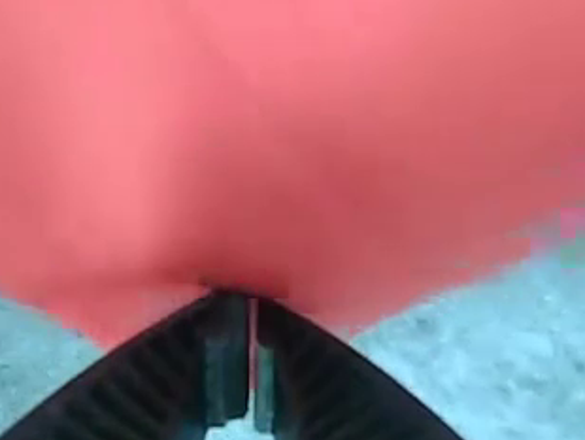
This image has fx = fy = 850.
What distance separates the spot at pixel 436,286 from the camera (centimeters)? About 13.6 cm.
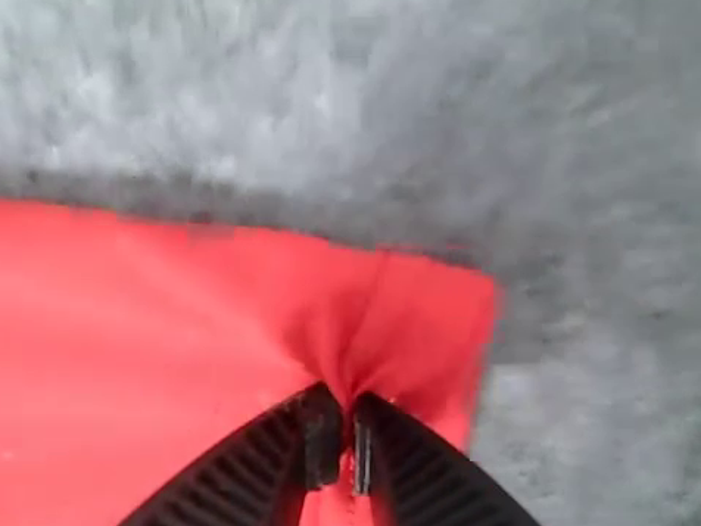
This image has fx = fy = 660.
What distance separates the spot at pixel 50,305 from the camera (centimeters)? About 12.2 cm.
